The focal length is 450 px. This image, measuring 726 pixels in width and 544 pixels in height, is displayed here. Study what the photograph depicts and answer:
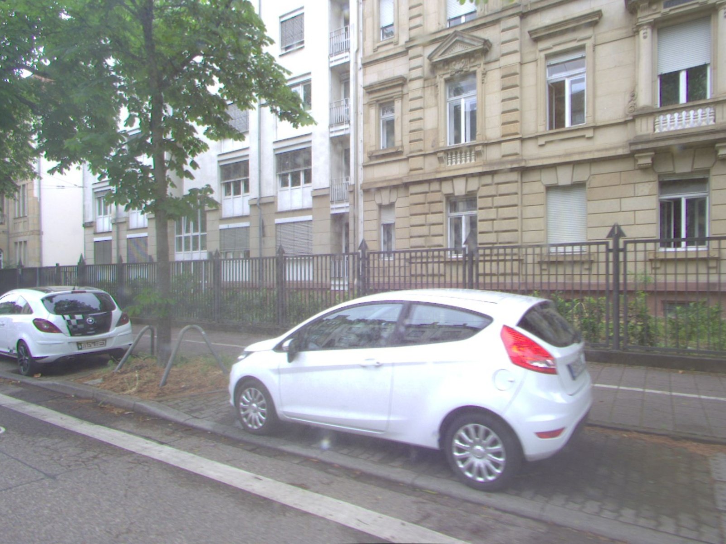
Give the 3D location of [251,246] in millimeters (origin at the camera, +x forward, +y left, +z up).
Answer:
(20796, 5070, 1095)

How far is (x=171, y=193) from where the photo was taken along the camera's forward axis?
763cm

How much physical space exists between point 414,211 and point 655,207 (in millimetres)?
7364

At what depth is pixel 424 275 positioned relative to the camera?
608 inches

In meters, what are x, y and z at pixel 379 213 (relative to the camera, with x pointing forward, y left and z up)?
(16.90, -0.64, 2.14)

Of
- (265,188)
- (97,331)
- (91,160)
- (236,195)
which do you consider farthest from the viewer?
(236,195)

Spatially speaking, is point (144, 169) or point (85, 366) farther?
point (85, 366)

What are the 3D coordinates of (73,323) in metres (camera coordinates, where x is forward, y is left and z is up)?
(8.22, 5.10, -0.89)

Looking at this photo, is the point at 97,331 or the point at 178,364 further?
the point at 97,331

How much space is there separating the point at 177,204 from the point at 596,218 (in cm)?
1098

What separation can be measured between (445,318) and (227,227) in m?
19.0

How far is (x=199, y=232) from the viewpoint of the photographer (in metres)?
23.9

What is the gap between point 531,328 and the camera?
133 inches

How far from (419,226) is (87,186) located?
24.2 metres

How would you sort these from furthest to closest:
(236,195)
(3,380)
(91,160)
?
(236,195) > (3,380) > (91,160)

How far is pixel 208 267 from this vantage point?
22391 mm

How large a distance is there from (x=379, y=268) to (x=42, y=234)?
29838 mm

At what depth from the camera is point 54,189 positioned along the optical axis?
35061 mm

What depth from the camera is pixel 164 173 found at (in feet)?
23.6

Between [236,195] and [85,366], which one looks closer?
[85,366]

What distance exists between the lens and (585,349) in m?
3.74

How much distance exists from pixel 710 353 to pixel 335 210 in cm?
1331

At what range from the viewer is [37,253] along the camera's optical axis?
1342 inches
